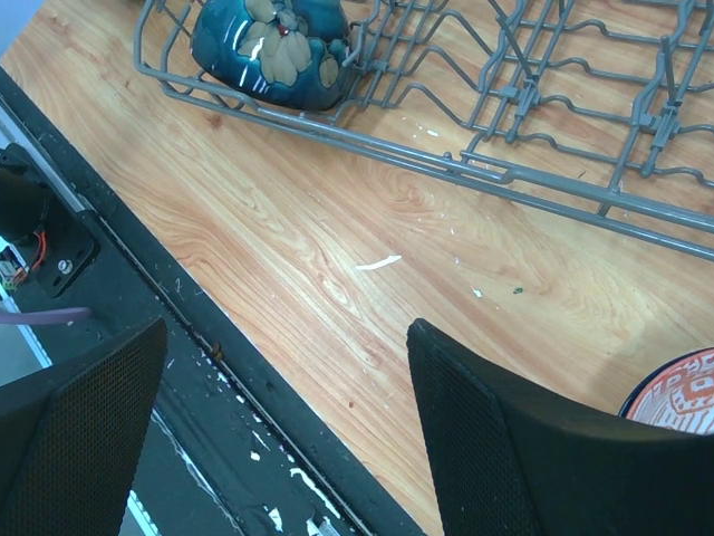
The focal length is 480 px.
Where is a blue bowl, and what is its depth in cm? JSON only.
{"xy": [268, 44], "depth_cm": 30.3}
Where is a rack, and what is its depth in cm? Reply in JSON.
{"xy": [662, 173], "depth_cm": 29.2}
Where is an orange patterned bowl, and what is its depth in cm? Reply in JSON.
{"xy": [711, 393], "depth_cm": 23.4}
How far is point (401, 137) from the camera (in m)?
0.369
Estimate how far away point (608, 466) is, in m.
0.051
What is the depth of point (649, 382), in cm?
21.7
